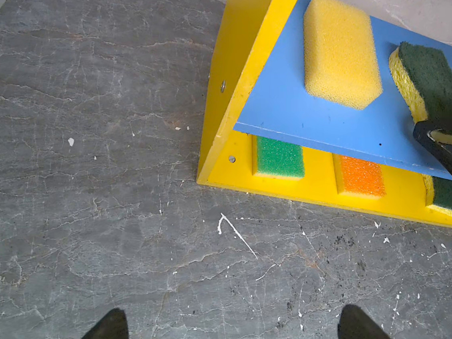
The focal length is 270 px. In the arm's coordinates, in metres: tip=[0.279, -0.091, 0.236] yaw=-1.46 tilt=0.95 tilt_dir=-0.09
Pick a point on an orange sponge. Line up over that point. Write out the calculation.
Orange sponge: pixel (362, 177)
Spot straight below the gripper: (175, 318)
Gap right in the picture ≈ 0.251 m
Gap up in the picture ≈ 0.170 m
Picture right, in the arm's axes = (cos(yaw), sin(yaw)) = (cos(-1.46), sin(-1.46)) = (0.111, -0.994)
Picture up, in the arm's axes = (-sin(yaw), cos(yaw)) = (0.994, 0.111)
Move = gap right × picture right + gap up × picture up = 0.251 × (0.111, -0.994) + 0.170 × (0.994, 0.111) = (0.197, -0.231) m
Goal = tip + move = (0.279, -0.091) + (0.197, -0.231) = (0.476, -0.322) m
Distance to move = √(0.197² + (-0.231)²) = 0.304 m
Lined up before the move (within 0.02 m)? 0.304 ≥ 0.02, so no
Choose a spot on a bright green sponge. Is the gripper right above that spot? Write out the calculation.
Bright green sponge: pixel (279, 157)
Spot straight below the gripper: (175, 318)
Gap right in the picture ≈ 0.119 m
Gap up in the picture ≈ 0.182 m
Picture right, in the arm's axes = (cos(yaw), sin(yaw)) = (cos(-1.46), sin(-1.46)) = (0.111, -0.994)
Picture up, in the arm's axes = (-sin(yaw), cos(yaw)) = (0.994, 0.111)
Move = gap right × picture right + gap up × picture up = 0.119 × (0.111, -0.994) + 0.182 × (0.994, 0.111) = (0.194, -0.098) m
Goal = tip + move = (0.279, -0.091) + (0.194, -0.098) = (0.473, -0.189) m
Distance to move = √(0.194² + (-0.098)²) = 0.217 m
Lined up (within 0.02 m)? 0.217 ≥ 0.02, so no
